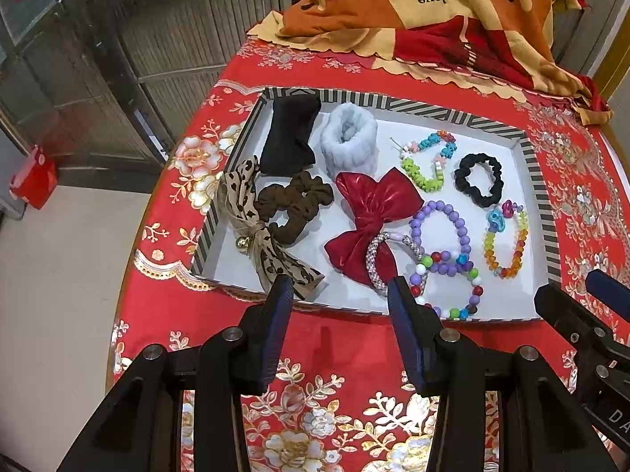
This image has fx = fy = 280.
Operator: Turned upside down by a half turn, would the image show the black scrunchie near (478, 178) in its right half?
Robot: no
Operator: In a frame centered on the red bow near (373, 212) with image x pointing right, is the x coordinate of the black scrunchie near (478, 178) positive or negative?
Robot: positive
Operator: When shrinking the frame from the left edge only, which survives the crop longest, the red bow near (373, 212) or the leopard bow near (262, 230)?
Robot: the red bow
